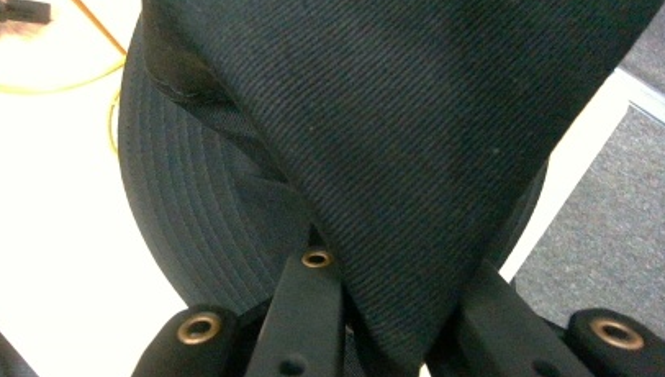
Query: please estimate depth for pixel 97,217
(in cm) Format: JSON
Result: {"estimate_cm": 36.2}
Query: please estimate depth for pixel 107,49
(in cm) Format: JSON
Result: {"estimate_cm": 41.6}
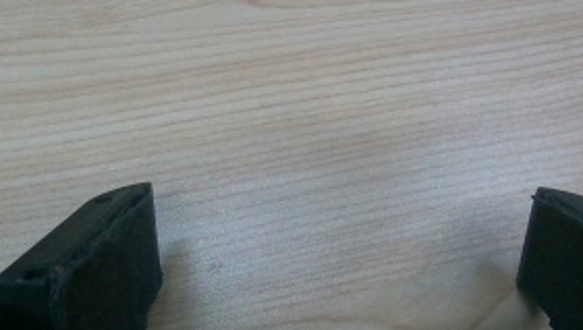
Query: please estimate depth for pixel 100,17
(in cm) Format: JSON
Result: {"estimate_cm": 16.2}
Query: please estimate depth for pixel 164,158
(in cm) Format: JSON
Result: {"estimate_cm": 13.7}
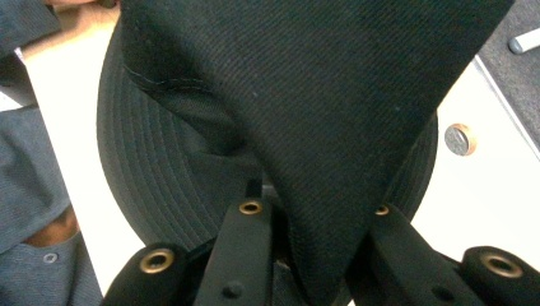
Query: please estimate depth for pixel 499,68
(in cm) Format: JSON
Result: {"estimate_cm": 110.2}
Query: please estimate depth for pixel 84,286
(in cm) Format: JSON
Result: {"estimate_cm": 34.6}
